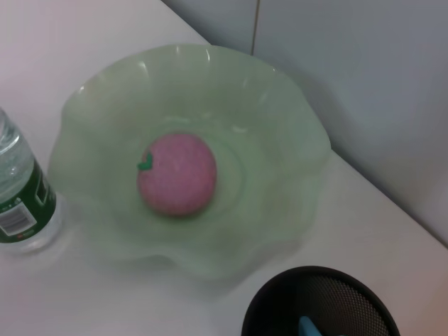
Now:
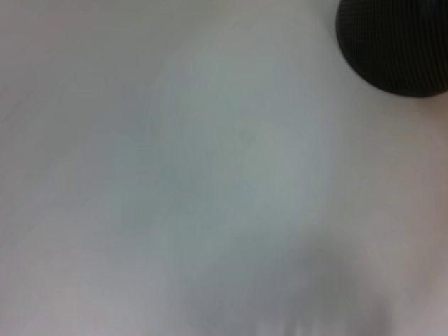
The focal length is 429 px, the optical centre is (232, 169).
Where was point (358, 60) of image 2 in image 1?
out of view
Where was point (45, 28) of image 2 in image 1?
[17, 319]
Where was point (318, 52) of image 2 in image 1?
out of view
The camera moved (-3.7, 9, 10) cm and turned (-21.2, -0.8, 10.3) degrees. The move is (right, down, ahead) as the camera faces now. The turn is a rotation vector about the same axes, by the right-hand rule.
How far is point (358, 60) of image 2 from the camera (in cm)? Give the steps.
In image 1: out of view, so can't triangulate
Estimated depth ≈ 21.8 cm
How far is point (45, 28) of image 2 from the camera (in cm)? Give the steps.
In image 1: (17, 319)
Lens distortion: small
With the camera's turn undone = (17, 319) rotated by (21.2, 0.8, -10.3) degrees = (53, 187)
Parallax in y = 187 - 28 = 159 px
Pixels from centre = 187 - 169 = 18 px
Depth = (focal length · move down - pixels from centre · move ahead) / parallax = (429 · 9 - 18 · 10) / 159 = (3861 - 180) / 159 = 3681 / 159 = 23.2 cm
